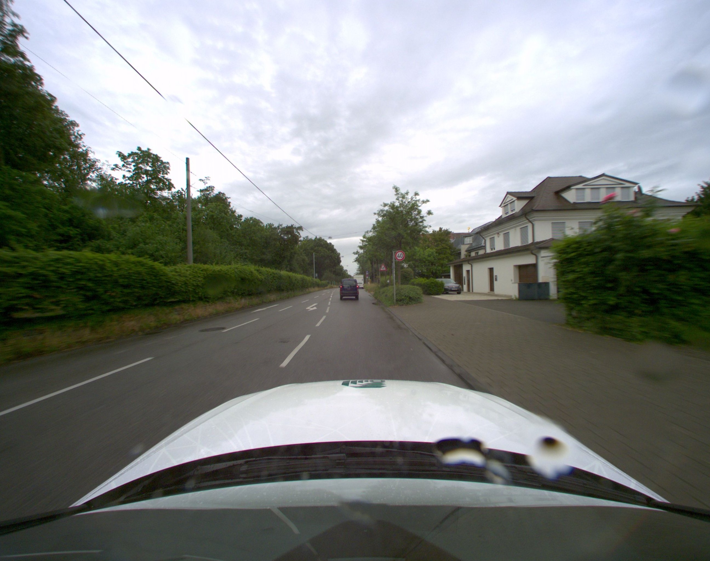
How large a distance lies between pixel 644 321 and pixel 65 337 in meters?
13.8

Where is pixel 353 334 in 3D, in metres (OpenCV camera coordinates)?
(-0.19, 1.57, 7.66)

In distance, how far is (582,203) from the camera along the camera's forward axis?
19.8 m

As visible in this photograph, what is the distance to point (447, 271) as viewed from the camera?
39066mm

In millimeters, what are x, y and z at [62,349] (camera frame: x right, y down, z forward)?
(-7535, 1767, 6739)

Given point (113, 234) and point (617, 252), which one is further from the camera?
point (113, 234)

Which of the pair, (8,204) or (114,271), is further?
(8,204)

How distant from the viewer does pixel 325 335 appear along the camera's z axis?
7.54 m

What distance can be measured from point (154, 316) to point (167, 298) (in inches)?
39.1

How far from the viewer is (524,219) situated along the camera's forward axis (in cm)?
2063

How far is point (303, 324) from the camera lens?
9672 millimetres

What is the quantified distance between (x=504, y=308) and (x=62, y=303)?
14.9 metres

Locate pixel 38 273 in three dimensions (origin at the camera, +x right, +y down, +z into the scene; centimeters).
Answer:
(-787, -14, 651)

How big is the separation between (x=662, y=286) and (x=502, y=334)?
11.7 ft

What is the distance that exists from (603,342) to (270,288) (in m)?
22.5

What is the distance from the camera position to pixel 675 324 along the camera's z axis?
5.56 metres

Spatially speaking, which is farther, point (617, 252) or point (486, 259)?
point (486, 259)

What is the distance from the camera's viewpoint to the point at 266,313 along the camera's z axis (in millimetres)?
13420

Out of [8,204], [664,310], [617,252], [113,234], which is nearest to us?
[617,252]

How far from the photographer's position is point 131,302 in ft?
31.0

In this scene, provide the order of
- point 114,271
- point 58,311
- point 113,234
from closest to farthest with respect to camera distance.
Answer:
point 58,311, point 114,271, point 113,234

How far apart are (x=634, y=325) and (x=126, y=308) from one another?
14652 millimetres

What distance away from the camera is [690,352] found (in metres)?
4.68
